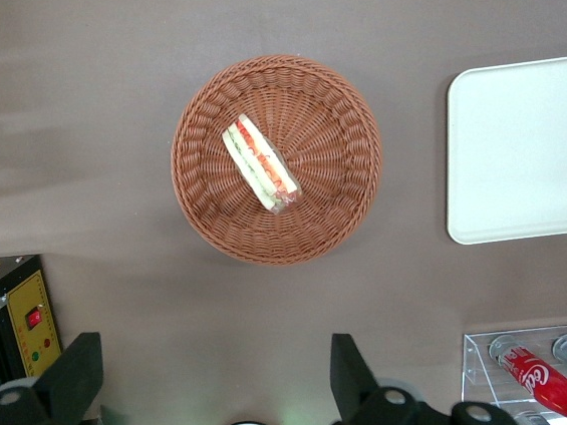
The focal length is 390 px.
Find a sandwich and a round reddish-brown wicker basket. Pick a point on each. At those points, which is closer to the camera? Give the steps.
Sandwich: pixel (261, 164), depth: about 49.9 cm
Round reddish-brown wicker basket: pixel (337, 210), depth: about 58.4 cm
Depths: 49.9 < 58.4
Closer: sandwich
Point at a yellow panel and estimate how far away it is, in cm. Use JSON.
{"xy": [24, 319], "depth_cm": 57.7}
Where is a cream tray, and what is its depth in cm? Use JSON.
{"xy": [506, 148], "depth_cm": 58.4}
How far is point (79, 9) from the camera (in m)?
0.54
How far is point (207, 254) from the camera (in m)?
0.63
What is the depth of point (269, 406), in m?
0.70
